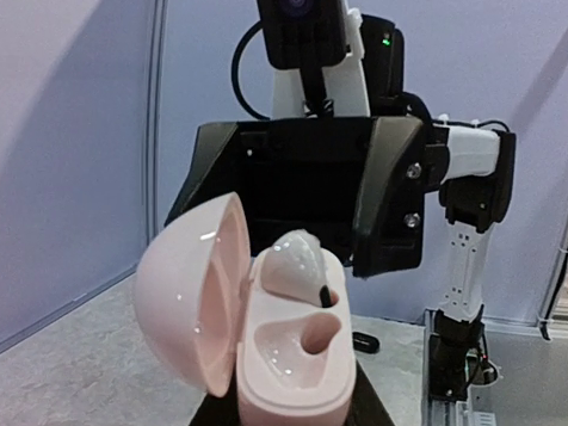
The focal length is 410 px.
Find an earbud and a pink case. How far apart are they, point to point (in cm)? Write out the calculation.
Earbud: at (294, 273), depth ≈ 8.0 cm
Pink case: at (209, 321), depth ≈ 6.5 cm
Offset across the image ≈ 1.5 cm
Depth offset = 8.0 − 6.5 = 1.5 cm
Distance = √(offset across the image² + depth offset²) = √(1.5² + 1.5²) = 2.1 cm
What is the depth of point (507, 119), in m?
0.763
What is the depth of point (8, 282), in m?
0.615
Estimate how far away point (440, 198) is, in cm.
53.6
